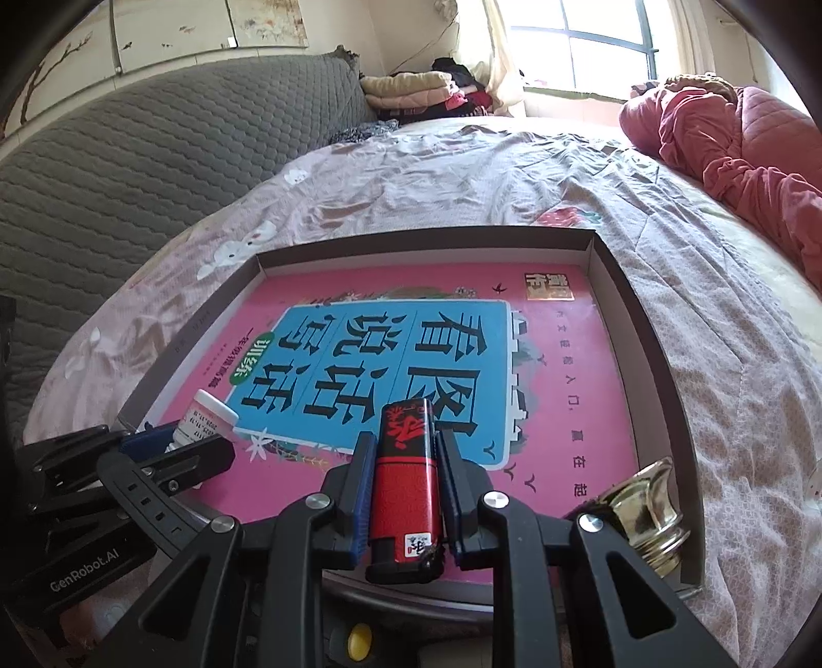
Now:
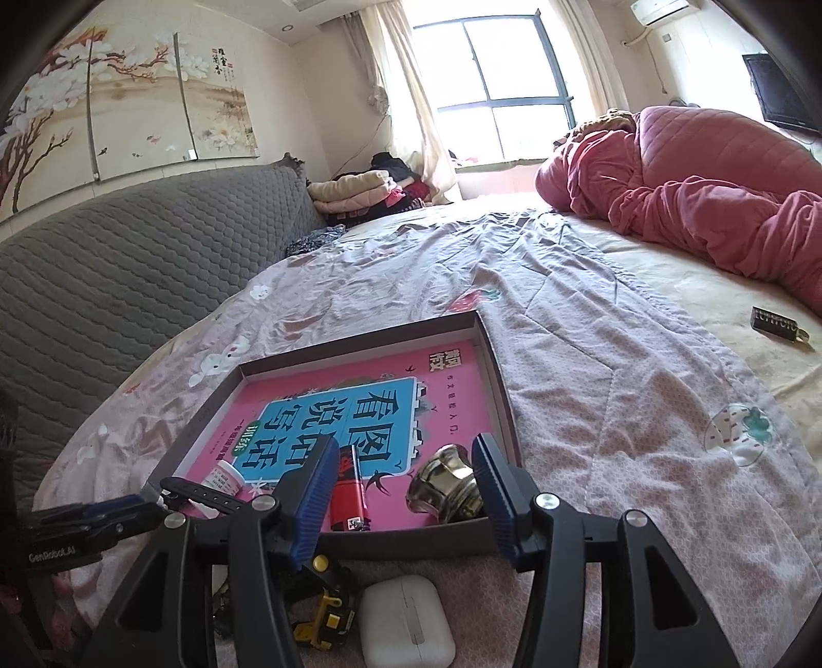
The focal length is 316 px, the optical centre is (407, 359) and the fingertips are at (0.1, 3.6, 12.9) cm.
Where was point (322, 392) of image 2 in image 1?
[367, 300]
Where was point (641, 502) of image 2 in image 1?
[757, 556]
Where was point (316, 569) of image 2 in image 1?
[352, 657]
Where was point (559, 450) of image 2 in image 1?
[703, 469]
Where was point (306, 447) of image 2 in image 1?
[338, 388]
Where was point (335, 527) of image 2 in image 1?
[382, 546]
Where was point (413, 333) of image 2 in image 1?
[500, 239]
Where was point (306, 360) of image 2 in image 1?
[347, 254]
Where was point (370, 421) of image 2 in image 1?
[443, 361]
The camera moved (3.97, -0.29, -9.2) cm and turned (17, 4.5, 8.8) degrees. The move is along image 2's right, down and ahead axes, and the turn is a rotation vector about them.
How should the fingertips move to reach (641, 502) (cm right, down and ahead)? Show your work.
Same point in image 1: (757, 556)
Lens distortion: too large to triangulate
Estimated depth ≈ 12.7 cm
Right of the camera ≈ 13.1 cm
Down from the camera ≈ 8.0 cm
From the fingertips = (right, down, depth) - fingertips = (13.1, 8.0, 12.7) - (0.1, 3.6, 12.9) = (13.0, 4.4, -0.2) cm
Between the fingers? no
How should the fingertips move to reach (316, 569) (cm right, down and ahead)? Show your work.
Same point in image 1: (352, 657)
Lens distortion: too large to triangulate
Estimated depth ≈ 12.0 cm
Right of the camera ≈ -4.3 cm
Down from the camera ≈ 9.9 cm
From the fingertips = (right, down, depth) - fingertips = (-4.3, 9.9, 12.0) - (0.1, 3.6, 12.9) = (-4.4, 6.3, -0.9) cm
Between the fingers? no
